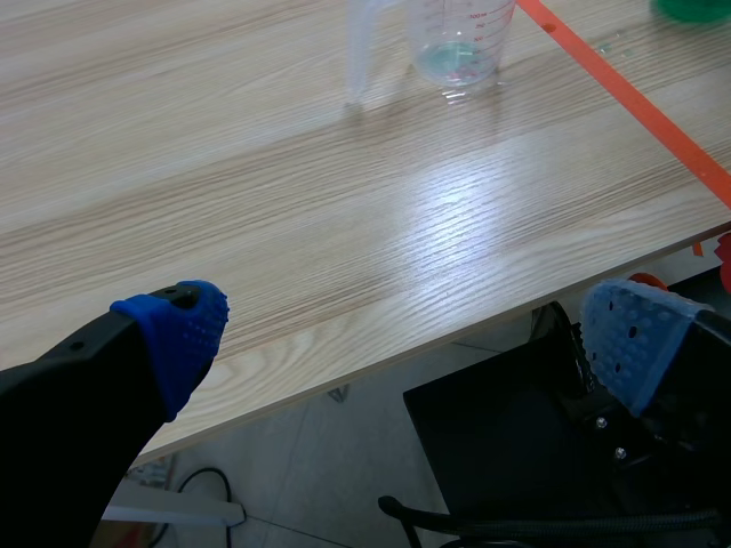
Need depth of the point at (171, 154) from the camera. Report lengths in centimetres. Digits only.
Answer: 35.5
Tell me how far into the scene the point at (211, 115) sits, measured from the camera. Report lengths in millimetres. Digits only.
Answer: 373
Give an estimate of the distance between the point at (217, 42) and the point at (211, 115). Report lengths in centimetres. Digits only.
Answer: 10.3
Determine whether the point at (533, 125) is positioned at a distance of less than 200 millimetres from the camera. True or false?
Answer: false
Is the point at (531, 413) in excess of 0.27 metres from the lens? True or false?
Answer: true
